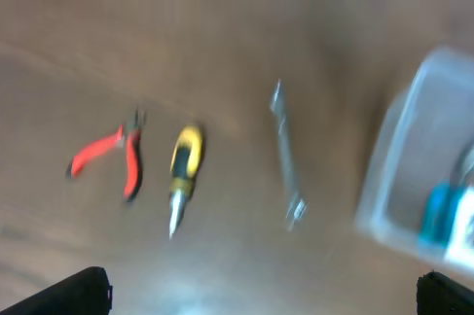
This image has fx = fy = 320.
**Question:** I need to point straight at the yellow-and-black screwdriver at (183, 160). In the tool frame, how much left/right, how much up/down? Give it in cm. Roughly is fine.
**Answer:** left 9 centimetres; down 7 centimetres

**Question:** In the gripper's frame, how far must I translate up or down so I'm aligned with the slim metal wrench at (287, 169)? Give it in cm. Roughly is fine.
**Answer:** down 9 centimetres

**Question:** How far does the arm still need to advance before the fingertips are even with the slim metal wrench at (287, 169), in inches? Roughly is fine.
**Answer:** 11 inches

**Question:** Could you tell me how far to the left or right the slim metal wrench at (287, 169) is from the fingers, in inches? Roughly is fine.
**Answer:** right 1 inch

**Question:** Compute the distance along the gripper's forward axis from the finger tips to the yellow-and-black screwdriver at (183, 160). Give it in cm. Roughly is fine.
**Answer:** 25 centimetres

